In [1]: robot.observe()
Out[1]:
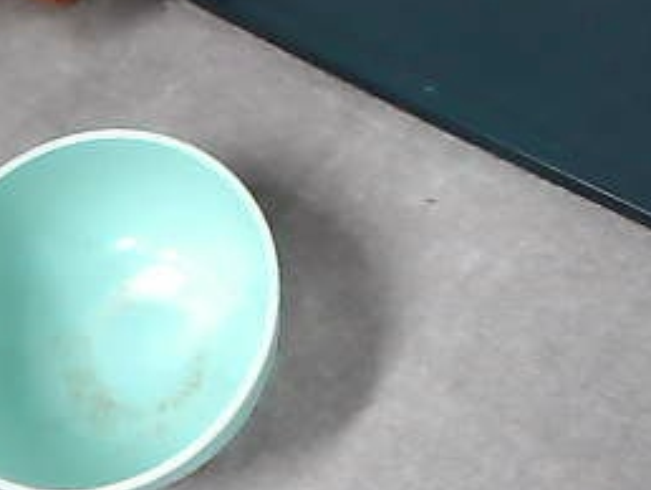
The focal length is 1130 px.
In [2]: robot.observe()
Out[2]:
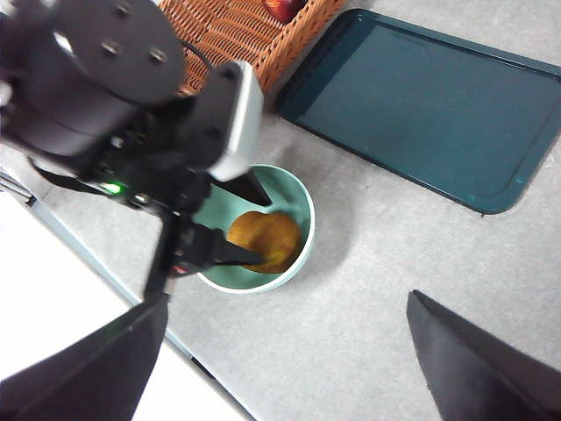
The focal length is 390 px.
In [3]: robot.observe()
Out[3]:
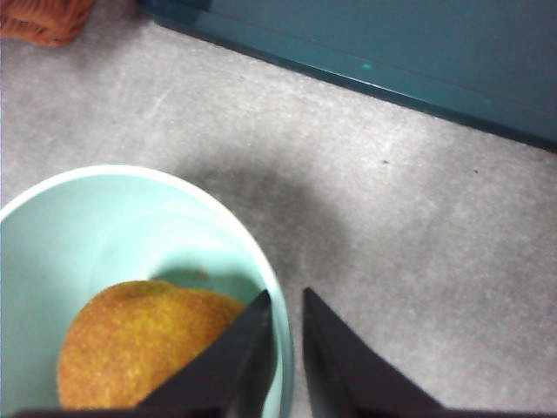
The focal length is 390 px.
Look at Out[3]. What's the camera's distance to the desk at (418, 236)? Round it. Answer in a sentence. In camera coordinates, the desk at (418, 236) has a depth of 15 centimetres.
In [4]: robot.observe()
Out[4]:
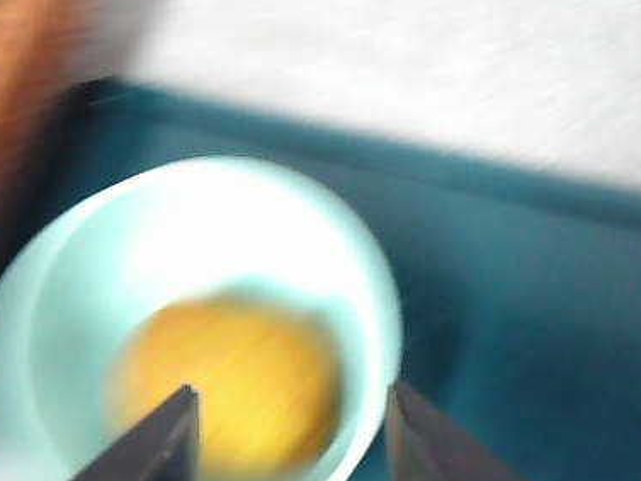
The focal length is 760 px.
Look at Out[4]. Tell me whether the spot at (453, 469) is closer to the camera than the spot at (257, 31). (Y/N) Y
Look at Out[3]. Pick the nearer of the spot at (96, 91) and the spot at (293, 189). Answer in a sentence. From the camera's viewpoint, the closer of the spot at (96, 91) and the spot at (293, 189) is the spot at (293, 189).
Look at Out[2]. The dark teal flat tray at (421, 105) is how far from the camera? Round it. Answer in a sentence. The estimated depth of the dark teal flat tray at (421, 105) from the camera is 40 centimetres.
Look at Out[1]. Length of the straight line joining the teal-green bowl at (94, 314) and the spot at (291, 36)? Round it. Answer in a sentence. The straight-line distance between the teal-green bowl at (94, 314) and the spot at (291, 36) is 13 centimetres.
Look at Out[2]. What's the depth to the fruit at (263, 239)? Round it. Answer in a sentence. Looking through the camera, the fruit at (263, 239) is about 34 centimetres away.
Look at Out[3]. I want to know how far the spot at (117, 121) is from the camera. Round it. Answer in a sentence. The picture puts the spot at (117, 121) at a depth of 19 centimetres.
